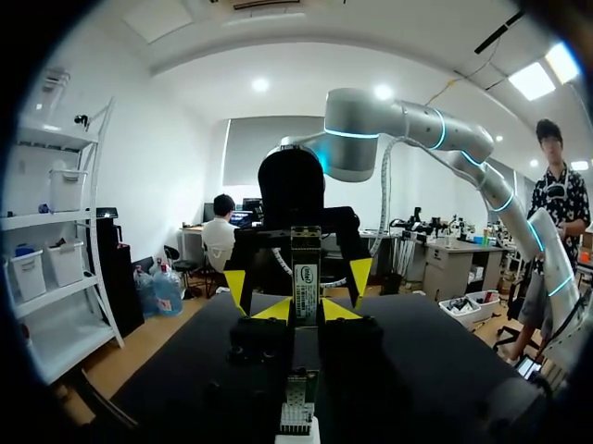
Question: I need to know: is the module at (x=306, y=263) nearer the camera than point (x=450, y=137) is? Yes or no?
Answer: Yes

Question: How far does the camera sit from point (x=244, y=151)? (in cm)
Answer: 293.1

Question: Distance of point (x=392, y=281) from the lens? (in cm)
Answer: 212.1

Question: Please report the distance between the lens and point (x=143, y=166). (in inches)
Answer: 61.0

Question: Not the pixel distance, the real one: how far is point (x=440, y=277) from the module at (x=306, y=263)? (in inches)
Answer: 78.0

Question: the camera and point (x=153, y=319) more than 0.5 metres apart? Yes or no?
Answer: Yes

